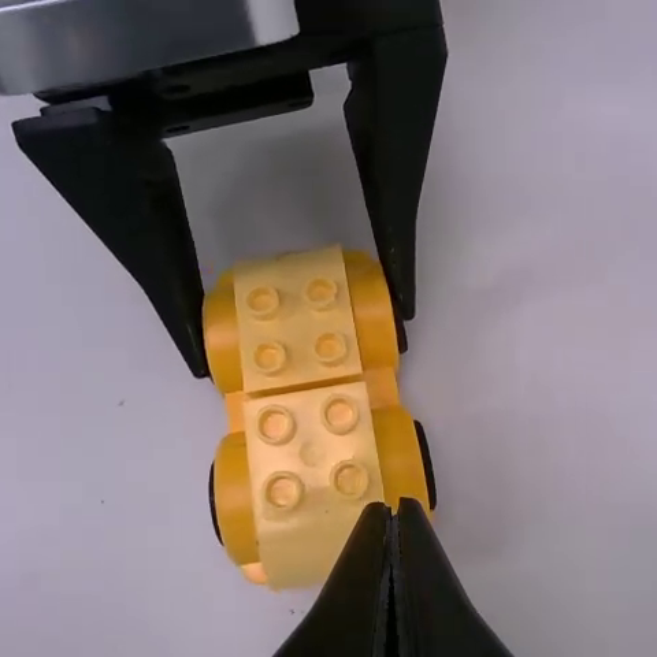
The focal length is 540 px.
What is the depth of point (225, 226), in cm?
20.0
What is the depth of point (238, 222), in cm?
20.0
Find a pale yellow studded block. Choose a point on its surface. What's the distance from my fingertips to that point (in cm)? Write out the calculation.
Where the fingertips would meet: at (394, 531), depth: about 9.5 cm
Pale yellow studded block: at (311, 444), depth: about 13.4 cm
Ahead = object depth - fingertip depth = 13.4 - 9.5 = 3.9 cm
Right of the fingertips: about -2.0 cm
Down from the fingertips: about -0.8 cm
Straight-line distance = sqrt(ahead^2 + right^2 + down^2) = sqrt(3.9^2 + (-2.0)^2 + (-0.8)^2) = 4.5 cm
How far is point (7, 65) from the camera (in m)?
0.065
